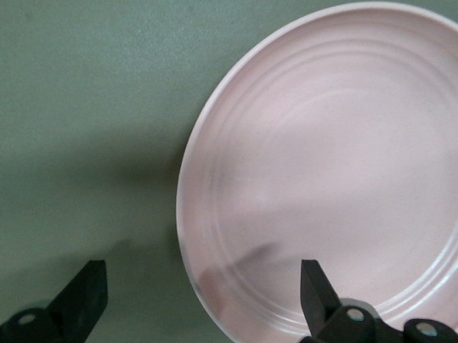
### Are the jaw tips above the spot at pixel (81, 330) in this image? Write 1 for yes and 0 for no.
1

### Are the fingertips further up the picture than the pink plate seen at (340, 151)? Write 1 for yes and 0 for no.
0

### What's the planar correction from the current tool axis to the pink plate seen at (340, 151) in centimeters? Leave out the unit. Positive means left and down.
(-7.4, -5.6)

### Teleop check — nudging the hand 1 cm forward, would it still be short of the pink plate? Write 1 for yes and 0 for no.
1

